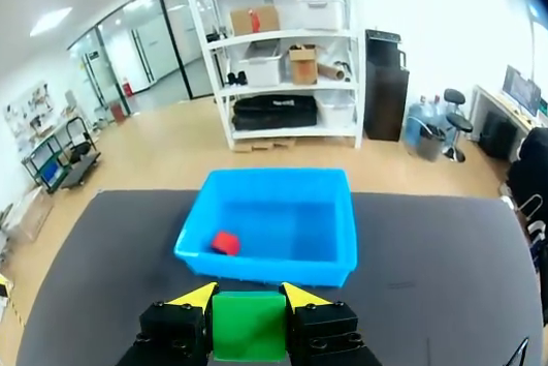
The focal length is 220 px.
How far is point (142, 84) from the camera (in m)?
3.129
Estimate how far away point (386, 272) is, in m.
0.268
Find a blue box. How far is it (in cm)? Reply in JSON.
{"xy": [265, 269], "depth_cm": 25.5}
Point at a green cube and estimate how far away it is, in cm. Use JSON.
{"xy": [248, 327], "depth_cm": 8.7}
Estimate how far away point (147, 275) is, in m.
0.336
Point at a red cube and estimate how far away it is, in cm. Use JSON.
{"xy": [226, 242], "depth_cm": 31.7}
